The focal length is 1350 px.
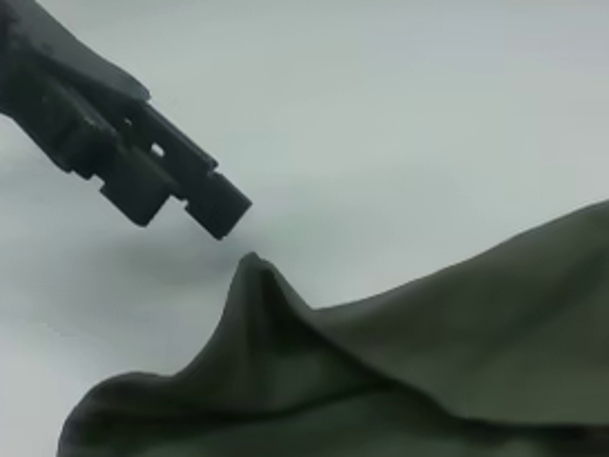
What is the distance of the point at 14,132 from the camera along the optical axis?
2.121 feet

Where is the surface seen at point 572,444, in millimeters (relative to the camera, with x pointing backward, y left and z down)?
(-438, -85, 69)

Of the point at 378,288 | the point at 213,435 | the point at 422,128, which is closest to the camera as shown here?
the point at 213,435

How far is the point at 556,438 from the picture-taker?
44.0 cm

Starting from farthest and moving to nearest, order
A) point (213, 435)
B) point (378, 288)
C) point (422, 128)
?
point (422, 128) > point (378, 288) > point (213, 435)

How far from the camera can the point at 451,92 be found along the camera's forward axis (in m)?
0.660

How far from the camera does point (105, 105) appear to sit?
1.536ft

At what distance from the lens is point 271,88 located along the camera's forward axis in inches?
26.56

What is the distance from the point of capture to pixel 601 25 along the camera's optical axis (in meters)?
0.718

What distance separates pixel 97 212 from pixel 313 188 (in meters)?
0.094

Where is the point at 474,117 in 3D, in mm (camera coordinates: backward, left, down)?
(-638, -79, -52)

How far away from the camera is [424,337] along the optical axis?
1.525 feet

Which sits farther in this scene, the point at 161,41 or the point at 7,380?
the point at 161,41

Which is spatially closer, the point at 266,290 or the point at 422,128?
the point at 266,290

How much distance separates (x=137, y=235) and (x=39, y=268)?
0.044m

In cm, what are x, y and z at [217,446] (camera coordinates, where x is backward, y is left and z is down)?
(-43.9, 2.8, 7.1)

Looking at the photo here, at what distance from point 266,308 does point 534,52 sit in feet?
0.958

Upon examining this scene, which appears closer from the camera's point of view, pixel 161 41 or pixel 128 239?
pixel 128 239

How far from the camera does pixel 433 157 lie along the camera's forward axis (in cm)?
60.6

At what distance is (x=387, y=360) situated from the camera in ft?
1.504

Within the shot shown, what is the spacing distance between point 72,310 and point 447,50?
0.278 metres

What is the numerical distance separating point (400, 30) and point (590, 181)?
18.4 cm

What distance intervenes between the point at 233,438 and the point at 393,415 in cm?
5.4
